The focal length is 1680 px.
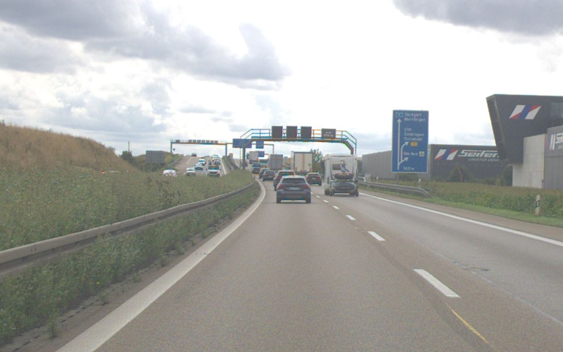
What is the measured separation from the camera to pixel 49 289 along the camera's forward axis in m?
16.3

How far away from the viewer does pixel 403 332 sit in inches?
633

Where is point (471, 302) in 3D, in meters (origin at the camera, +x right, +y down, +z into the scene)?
(2.23, 1.47, 19.62)

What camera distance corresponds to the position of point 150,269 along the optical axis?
23.6m

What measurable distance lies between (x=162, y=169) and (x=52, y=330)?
58.4ft

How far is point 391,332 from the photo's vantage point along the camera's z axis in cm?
1603

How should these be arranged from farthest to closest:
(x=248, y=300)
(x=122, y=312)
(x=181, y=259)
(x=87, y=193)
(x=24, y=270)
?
(x=181, y=259)
(x=87, y=193)
(x=248, y=300)
(x=122, y=312)
(x=24, y=270)

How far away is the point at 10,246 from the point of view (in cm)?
1524

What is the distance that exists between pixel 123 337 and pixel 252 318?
2.45 m

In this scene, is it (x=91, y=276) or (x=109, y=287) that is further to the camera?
(x=109, y=287)

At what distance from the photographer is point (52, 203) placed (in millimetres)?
18215

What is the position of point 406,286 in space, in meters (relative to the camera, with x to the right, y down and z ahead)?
(1.67, 1.47, 22.34)

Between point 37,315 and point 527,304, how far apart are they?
6.27 meters

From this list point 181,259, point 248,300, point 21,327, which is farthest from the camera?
point 181,259

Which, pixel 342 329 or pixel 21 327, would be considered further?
pixel 342 329

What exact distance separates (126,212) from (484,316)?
7.36 m

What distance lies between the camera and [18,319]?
48.6ft

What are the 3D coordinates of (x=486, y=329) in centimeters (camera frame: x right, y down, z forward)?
(202, 150, 1639)

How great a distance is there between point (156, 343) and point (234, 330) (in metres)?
1.47

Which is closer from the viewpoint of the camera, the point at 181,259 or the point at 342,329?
the point at 342,329

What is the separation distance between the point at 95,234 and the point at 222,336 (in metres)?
5.59

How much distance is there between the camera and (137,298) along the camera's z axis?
1980 cm

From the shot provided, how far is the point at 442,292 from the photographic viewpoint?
21.3m
